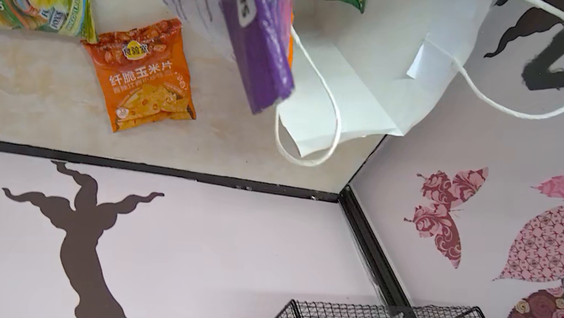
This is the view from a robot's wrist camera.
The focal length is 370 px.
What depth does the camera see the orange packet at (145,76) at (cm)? 53.5 cm
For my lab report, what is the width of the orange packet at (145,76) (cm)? 12.7 cm
